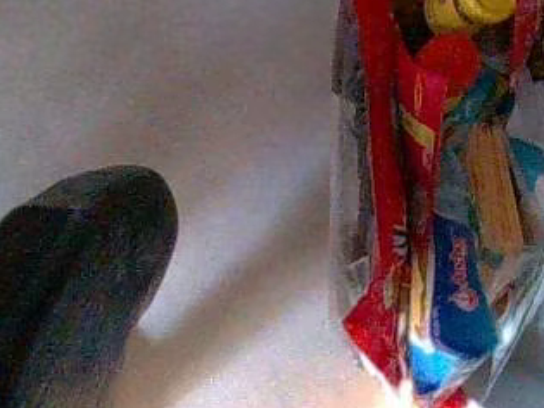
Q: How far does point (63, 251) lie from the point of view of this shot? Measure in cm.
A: 7.5 centimeters
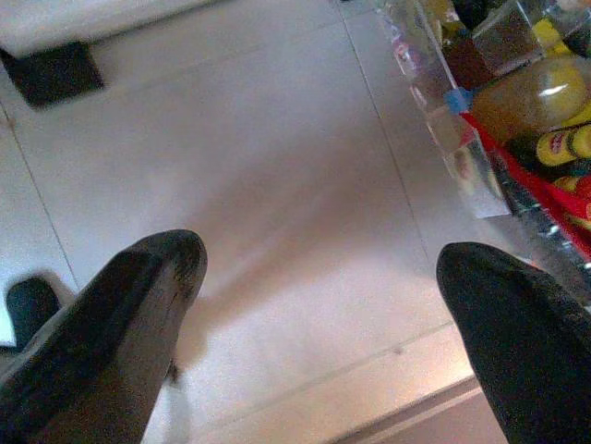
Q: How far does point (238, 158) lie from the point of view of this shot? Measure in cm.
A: 63.8 centimeters
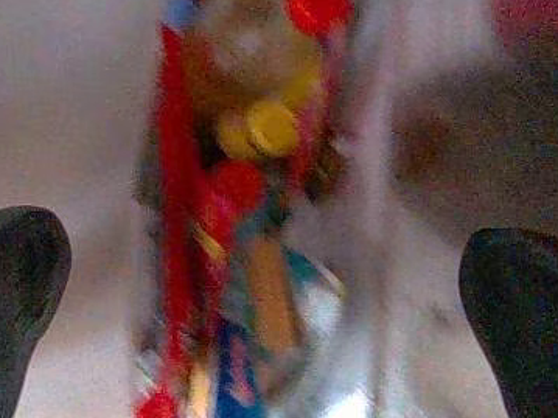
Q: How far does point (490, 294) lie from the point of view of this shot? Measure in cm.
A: 10.0 centimeters
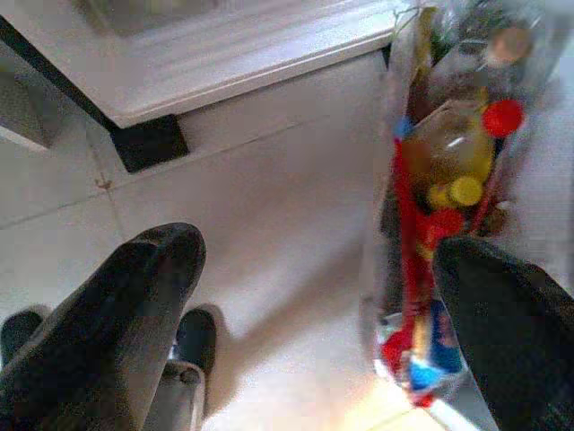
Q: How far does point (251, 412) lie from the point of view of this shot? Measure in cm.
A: 64.5 centimeters
